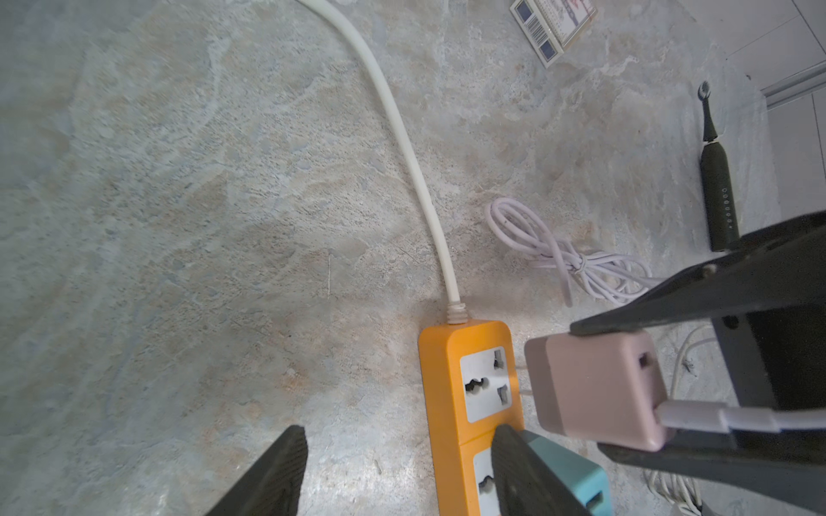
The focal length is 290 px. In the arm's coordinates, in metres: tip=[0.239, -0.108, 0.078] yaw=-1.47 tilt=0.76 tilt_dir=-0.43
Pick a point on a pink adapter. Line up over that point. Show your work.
Pink adapter: at (595, 389)
Going straight down, the gripper lands at: (346, 391)
Gap right in the image: about 0.097 m
Gap up in the image: about 0.005 m
Image right, in the arm's axes = (cos(yaw), sin(yaw)) = (cos(-1.47), sin(-1.47)) = (0.101, -0.995)
Image up, in the arm's axes = (-sin(yaw), cos(yaw)) = (0.995, 0.101)
Move = gap right * image right + gap up * image up = 0.097 * (0.101, -0.995) + 0.005 * (0.995, 0.101) = (0.015, -0.096) m
Target = tip + move = (0.239, -0.108) + (0.015, -0.096) = (0.254, -0.204) m
Distance to move = sqrt(0.015^2 + (-0.096)^2) = 0.097 m
Lined up already (within 0.02 m)? 0.097 >= 0.02, so no
